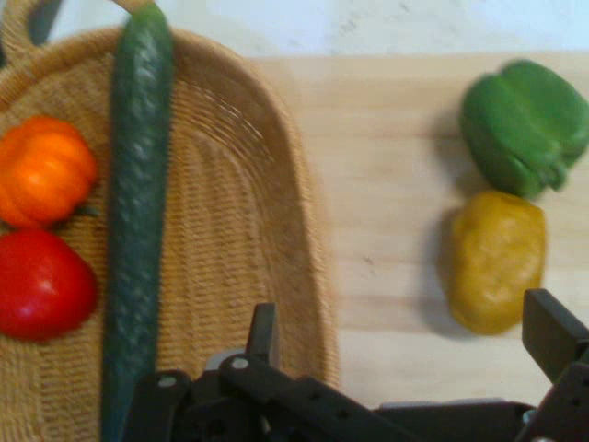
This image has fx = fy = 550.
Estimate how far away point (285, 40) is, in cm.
44.9
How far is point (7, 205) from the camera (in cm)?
36.6
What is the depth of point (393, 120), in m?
0.414
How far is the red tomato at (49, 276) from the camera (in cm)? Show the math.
True span ≈ 6.9 cm
Edges: (49, 232), (49, 339)
Apparent span = 339 - 232 = 107 px
Distance = focal length × true span / apparent span = 550 × 6.9 / 107 = 35.5 cm
